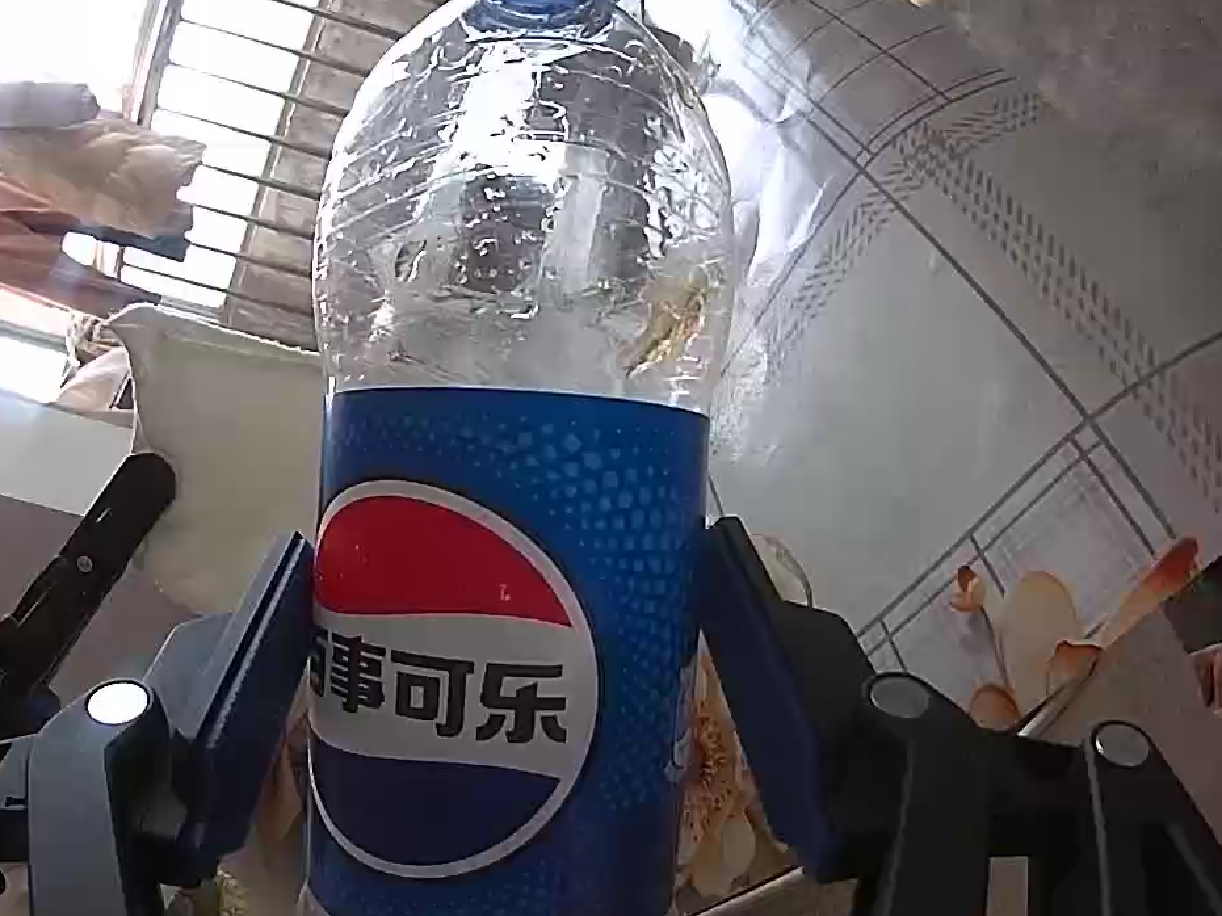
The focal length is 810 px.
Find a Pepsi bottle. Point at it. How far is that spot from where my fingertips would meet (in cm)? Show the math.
Where the fingertips would meet: pixel (510, 570), depth ≈ 12.9 cm
Pepsi bottle: pixel (521, 246), depth ≈ 10.2 cm
Forward = object depth - fingertip depth = 10.2 - 12.9 = -2.7 cm
Right of the fingertips ≈ 0.1 cm
Down from the fingertips ≈ -4.9 cm
Distance = √(forward² + right² + down²) = √((-2.7)² + 0.1² + (-4.9)²) = 5.6 cm
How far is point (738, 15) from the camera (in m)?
0.285
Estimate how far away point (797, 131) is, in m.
0.236
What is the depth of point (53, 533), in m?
1.398
